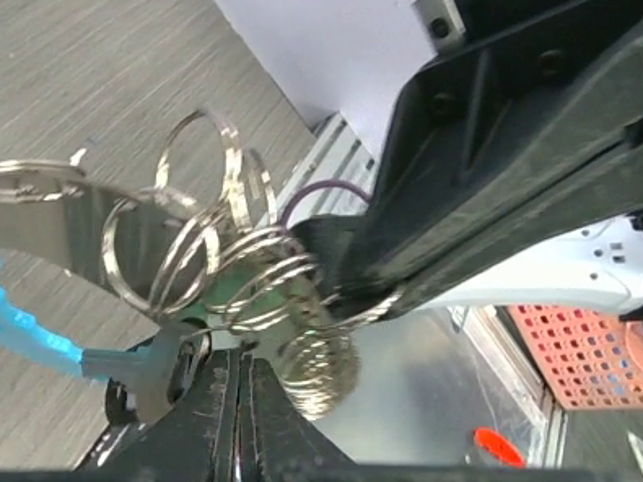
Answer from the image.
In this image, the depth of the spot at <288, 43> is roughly 75.2 cm.
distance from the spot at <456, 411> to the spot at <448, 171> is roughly 67.1 cm
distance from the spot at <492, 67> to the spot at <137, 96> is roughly 44.1 cm
